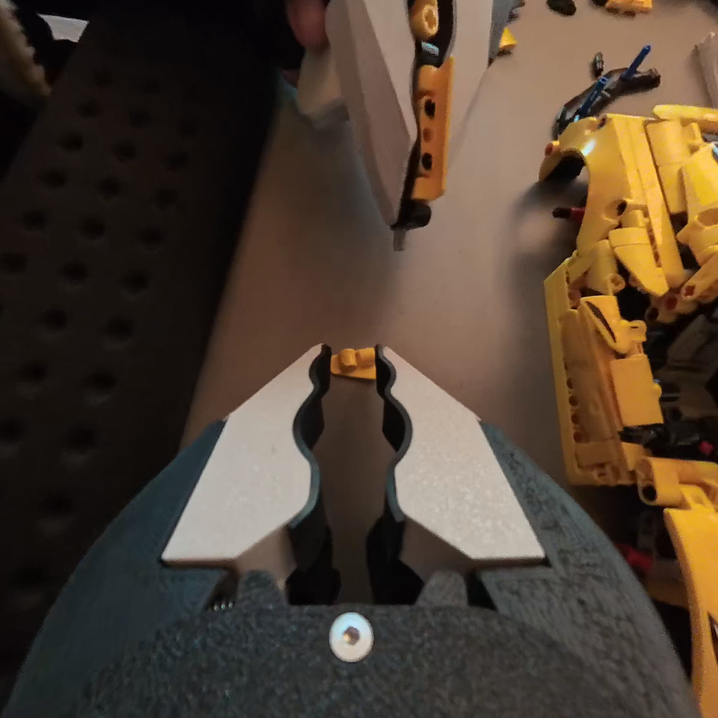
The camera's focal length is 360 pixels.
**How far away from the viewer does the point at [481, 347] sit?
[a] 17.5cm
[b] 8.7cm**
[a]

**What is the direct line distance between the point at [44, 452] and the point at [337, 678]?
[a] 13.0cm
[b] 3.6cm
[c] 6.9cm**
[a]

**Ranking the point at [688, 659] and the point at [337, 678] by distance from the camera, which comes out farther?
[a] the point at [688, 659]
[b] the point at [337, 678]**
[a]

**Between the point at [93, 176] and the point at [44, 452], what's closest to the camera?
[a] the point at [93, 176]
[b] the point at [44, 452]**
[b]

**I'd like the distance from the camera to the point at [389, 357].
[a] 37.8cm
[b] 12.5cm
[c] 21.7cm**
[b]

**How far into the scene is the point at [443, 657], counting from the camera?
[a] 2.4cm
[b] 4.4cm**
[b]

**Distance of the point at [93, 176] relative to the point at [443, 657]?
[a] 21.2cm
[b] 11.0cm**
[a]

